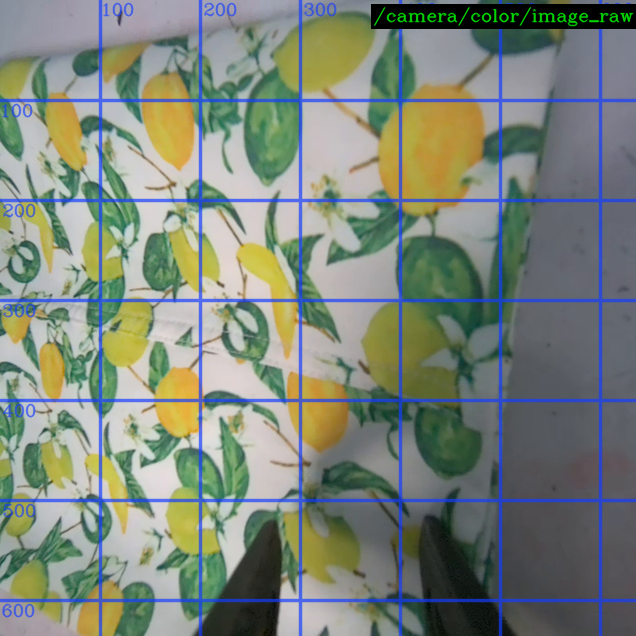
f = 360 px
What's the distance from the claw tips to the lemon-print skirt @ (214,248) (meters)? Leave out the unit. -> 0.086
